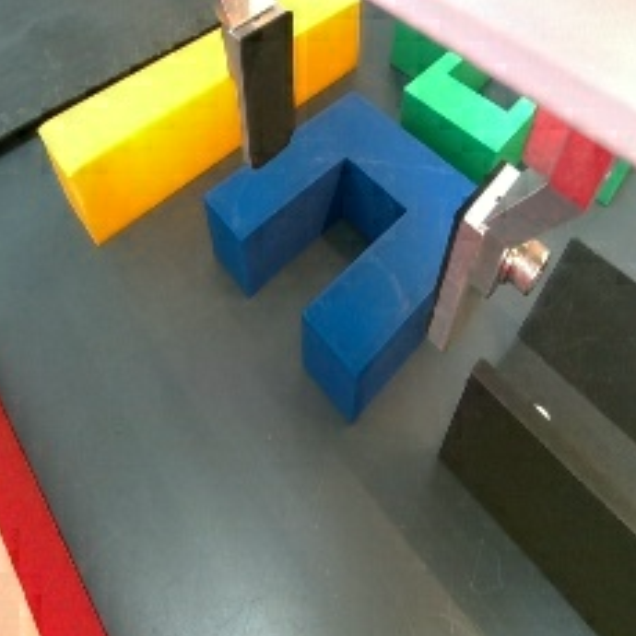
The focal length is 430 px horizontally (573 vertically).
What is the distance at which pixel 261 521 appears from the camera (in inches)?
6.43

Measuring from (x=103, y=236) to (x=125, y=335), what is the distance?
0.170 feet

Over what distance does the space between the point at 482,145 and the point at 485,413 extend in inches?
4.97

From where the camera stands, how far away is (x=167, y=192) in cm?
24.3

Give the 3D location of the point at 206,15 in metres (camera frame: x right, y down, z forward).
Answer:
(-0.083, -0.169, 0.318)

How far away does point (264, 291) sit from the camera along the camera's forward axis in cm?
21.4

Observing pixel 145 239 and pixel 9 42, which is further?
pixel 9 42

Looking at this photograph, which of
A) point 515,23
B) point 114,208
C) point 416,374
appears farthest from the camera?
point 114,208

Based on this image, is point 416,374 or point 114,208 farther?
point 114,208

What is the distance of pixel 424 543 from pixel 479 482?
26mm

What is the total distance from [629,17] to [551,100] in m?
0.011

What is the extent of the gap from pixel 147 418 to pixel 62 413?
0.121 feet

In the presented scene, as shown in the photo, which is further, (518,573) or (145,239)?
(145,239)

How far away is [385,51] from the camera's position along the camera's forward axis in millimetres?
320

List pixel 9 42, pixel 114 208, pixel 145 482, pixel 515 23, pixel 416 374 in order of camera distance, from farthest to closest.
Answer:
1. pixel 9 42
2. pixel 114 208
3. pixel 416 374
4. pixel 145 482
5. pixel 515 23

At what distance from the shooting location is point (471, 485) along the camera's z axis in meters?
0.165

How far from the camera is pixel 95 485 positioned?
16.9 centimetres

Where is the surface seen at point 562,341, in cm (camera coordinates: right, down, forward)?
(10.4, 0.8, 18.3)

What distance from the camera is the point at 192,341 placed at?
7.87 inches

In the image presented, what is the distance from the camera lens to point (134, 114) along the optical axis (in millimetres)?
218

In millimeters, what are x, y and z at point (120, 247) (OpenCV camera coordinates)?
(-104, -28, 227)

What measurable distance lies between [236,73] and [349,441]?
0.379 feet

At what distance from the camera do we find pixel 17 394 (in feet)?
0.614
